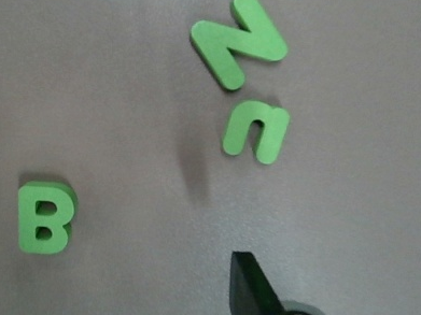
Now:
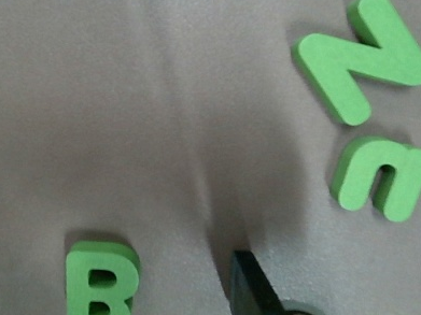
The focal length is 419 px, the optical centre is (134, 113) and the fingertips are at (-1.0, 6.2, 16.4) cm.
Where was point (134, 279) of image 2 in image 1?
[70, 208]
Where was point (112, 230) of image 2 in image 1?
[55, 172]
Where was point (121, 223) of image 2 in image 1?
[62, 166]
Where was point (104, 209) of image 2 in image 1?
[51, 155]
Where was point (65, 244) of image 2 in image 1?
[19, 182]
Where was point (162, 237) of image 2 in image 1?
[94, 176]
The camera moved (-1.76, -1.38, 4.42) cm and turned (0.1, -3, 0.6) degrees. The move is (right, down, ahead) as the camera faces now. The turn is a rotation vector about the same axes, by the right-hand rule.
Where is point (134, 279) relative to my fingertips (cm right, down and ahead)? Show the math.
In image 1: (70, 208)
Lens distortion: small
With the camera's turn undone = (70, 208) rotated by (-0.1, 3, -0.6) degrees = (93, 209)
Shift in y = 209 - 279 = -70 px
Pixels from centre = 209 - 113 = 96 px
Depth = (focal length × move down - pixels from centre × move ahead) / shift = (419 × (-1.38) - 96 × 4.42) / (-70) = (-578.22 - 424.32) / (-70) = -1002.54 / (-70) = 14.3 cm
Right of the camera = (x - centre x) × depth / focal length = (134 - 134) × 14.3 / 419 = 0.0 cm
Down from the camera = (y - centre y) × depth / focal length = (279 - 113) × 14.3 / 419 = 5.7 cm
Offset = (right, down, depth) - fingertips = (0.0, 5.7, 14.3) - (-1.0, 6.2, 16.4) = (1.0, -0.5, -2.1) cm
Is that point where the fingertips would close? yes
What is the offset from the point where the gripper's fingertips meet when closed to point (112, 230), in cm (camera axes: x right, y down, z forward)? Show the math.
In image 1: (55, 172)
Lens distortion: small
With the camera's turn undone = (55, 172) rotated by (-0.1, 3, -0.6) degrees = (78, 173)
Shift in y = 173 - 230 = -57 px
Pixels from centre = 173 - 113 = 60 px
Depth = (focal length × move down - pixels from centre × move ahead) / shift = (419 × (-1.38) - 60 × 4.42) / (-57) = (-578.22 - 265.2) / (-57) = -843.42 / (-57) = 14.8 cm
Right of the camera = (x - centre x) × depth / focal length = (112 - 134) × 14.8 / 419 = -0.8 cm
Down from the camera = (y - centre y) × depth / focal length = (230 - 113) × 14.8 / 419 = 4.1 cm
Offset = (right, down, depth) - fingertips = (-0.8, 4.1, 14.8) - (-1.0, 6.2, 16.4) = (0.2, -2.1, -1.6) cm
Is that point where the fingertips would close? no
